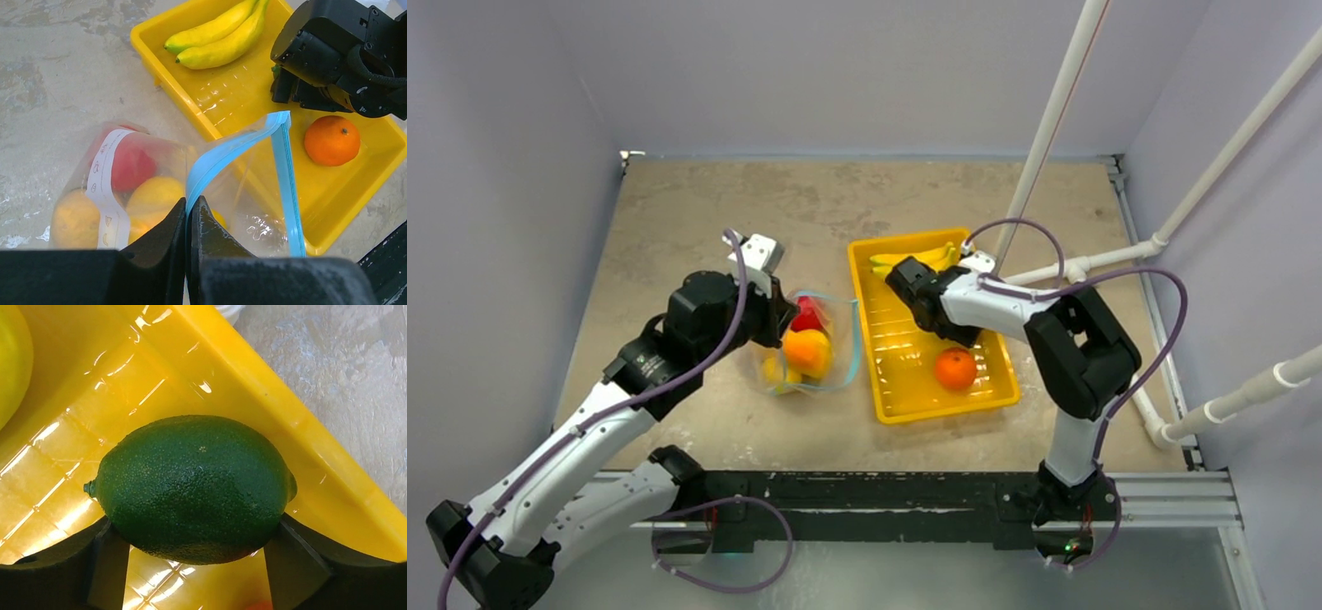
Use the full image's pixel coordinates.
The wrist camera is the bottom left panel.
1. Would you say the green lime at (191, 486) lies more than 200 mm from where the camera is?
no
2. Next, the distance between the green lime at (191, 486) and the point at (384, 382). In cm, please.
14.9 cm
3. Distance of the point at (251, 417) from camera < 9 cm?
no
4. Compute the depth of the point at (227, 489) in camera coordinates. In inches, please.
3.9 in
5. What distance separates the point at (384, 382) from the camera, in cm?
17.1 cm
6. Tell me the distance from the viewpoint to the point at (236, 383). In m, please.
0.102 m
